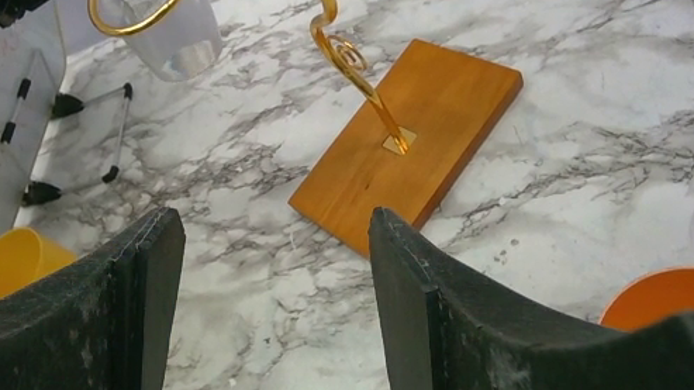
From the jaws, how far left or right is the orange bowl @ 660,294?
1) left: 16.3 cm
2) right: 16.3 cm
2
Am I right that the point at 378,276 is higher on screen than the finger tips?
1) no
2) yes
1
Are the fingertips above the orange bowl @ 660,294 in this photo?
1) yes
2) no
1
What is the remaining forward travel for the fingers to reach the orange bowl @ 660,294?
2.2 cm
